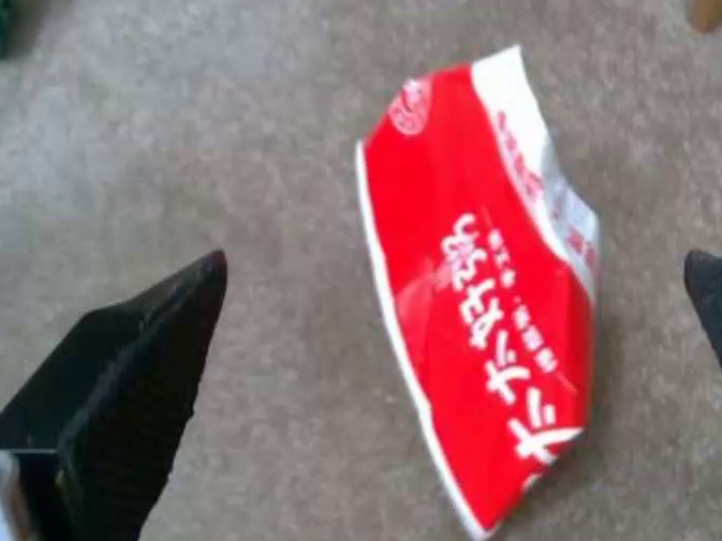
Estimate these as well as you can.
depth of the spot at pixel (186, 132) (cm): 33.8
farther from lens, the spot at pixel (326, 43) or the spot at pixel (345, 376): spot at pixel (326, 43)
closer to camera (the spot at pixel (409, 302) vs the spot at pixel (399, 81)): spot at pixel (409, 302)
